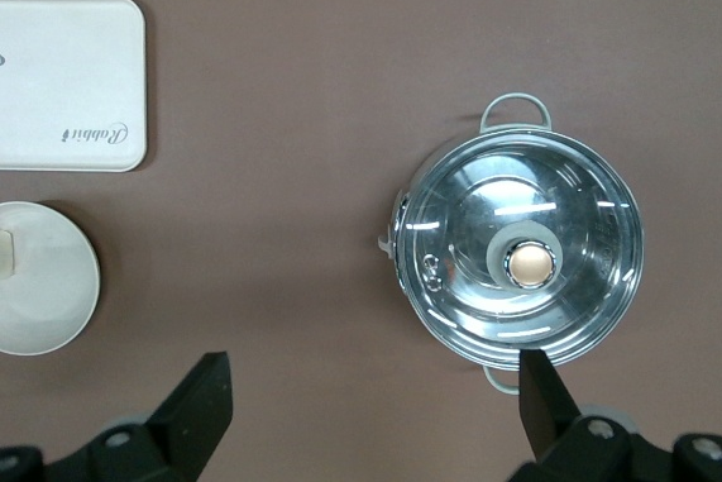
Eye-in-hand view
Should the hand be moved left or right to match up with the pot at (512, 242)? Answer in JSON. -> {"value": "right"}
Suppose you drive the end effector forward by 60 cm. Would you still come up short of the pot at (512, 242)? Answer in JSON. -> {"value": false}
